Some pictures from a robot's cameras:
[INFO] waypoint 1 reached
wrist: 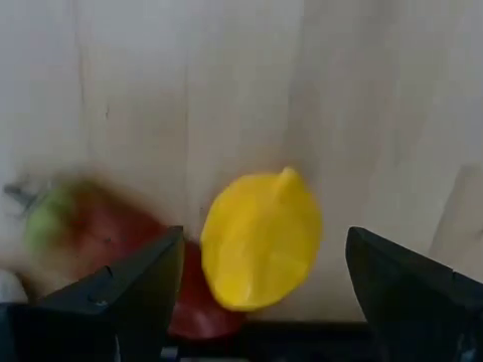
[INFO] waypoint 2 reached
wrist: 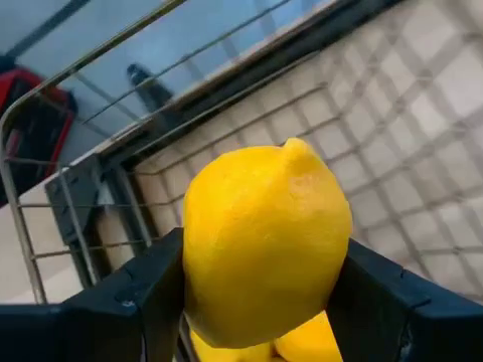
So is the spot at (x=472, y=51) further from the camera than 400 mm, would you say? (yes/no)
No.
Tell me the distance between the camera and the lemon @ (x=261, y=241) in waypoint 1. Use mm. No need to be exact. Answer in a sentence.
Along the camera's viewing axis, the lemon @ (x=261, y=241) in waypoint 1 is 128 mm out.
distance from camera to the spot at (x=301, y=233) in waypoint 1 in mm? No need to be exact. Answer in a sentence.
The spot at (x=301, y=233) in waypoint 1 lies at roughly 133 mm from the camera.
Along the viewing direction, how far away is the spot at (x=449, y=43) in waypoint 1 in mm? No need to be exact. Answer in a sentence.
From where the picture was taken, the spot at (x=449, y=43) in waypoint 1 is about 151 mm away.
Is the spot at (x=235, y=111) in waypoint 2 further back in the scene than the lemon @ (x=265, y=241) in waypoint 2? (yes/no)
Yes.
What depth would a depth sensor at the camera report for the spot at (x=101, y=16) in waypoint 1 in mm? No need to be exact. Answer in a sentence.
The estimated depth of the spot at (x=101, y=16) in waypoint 1 from the camera is 129 mm.
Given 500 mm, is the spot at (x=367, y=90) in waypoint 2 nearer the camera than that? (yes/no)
Yes.
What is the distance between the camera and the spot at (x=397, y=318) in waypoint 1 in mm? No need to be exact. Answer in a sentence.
The depth of the spot at (x=397, y=318) in waypoint 1 is 69 mm.
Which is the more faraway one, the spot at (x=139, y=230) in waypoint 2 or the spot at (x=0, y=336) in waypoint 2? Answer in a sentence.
As for the spot at (x=139, y=230) in waypoint 2 and the spot at (x=0, y=336) in waypoint 2, the farther away is the spot at (x=139, y=230) in waypoint 2.
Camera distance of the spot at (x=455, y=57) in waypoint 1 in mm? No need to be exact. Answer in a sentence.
The estimated depth of the spot at (x=455, y=57) in waypoint 1 from the camera is 154 mm.
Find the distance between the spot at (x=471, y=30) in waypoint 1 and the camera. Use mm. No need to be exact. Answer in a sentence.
The camera depth at the spot at (x=471, y=30) in waypoint 1 is 150 mm.
